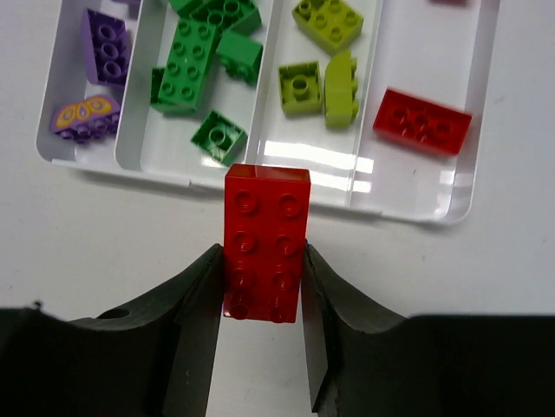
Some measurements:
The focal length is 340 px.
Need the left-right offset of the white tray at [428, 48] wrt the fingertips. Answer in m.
0.125 metres to the right
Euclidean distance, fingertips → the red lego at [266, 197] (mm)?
roughly 31 millimetres
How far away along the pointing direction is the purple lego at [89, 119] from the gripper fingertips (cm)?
roughly 14.7 centimetres
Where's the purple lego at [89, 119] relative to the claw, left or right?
left
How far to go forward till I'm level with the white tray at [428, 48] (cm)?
roughly 19.0 centimetres
